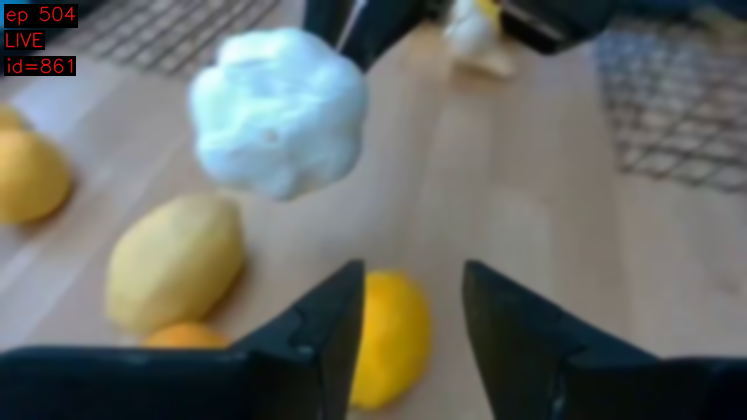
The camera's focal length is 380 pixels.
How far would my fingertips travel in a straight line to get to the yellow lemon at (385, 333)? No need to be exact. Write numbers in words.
Sixty-seven millimetres.
